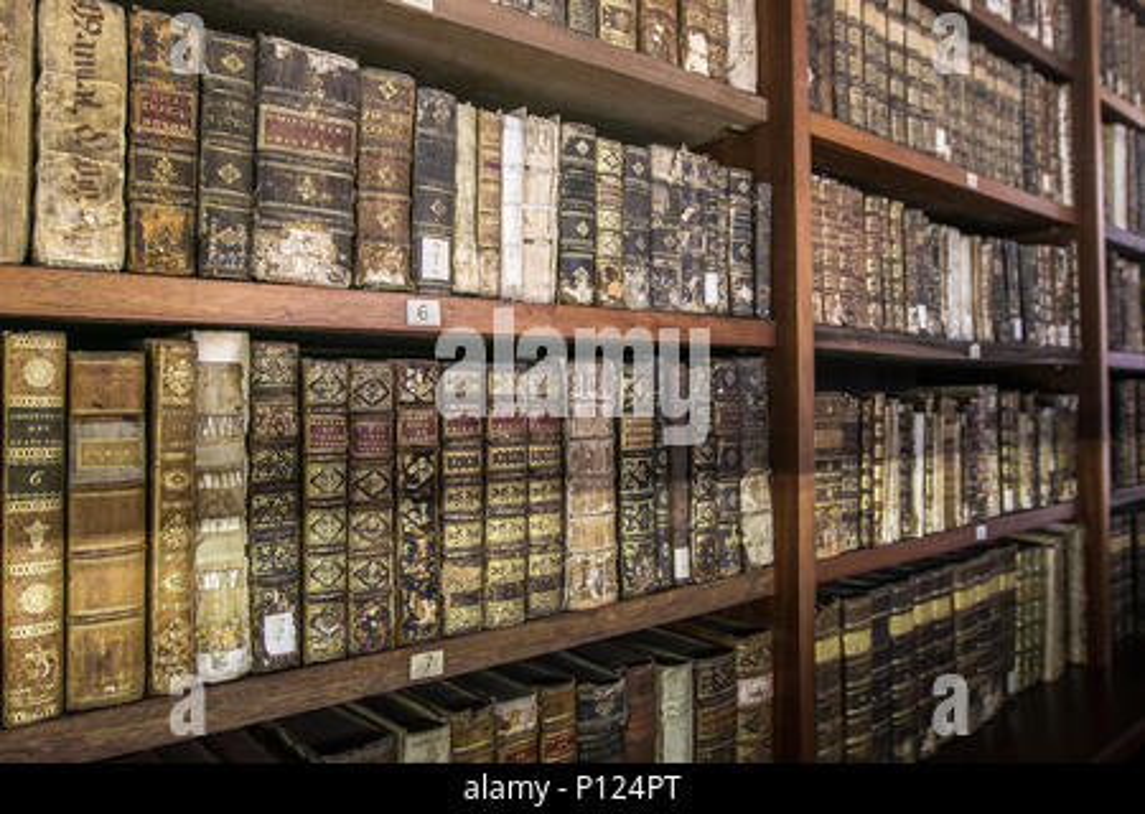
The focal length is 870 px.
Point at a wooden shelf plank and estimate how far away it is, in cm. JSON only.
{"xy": [929, 181], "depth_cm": 107.6}
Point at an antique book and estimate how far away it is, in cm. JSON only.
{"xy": [171, 512], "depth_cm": 60.7}
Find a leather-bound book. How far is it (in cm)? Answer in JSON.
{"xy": [108, 530], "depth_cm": 59.2}
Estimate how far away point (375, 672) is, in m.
0.673
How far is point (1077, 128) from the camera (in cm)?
131.0
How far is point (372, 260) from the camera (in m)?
0.682
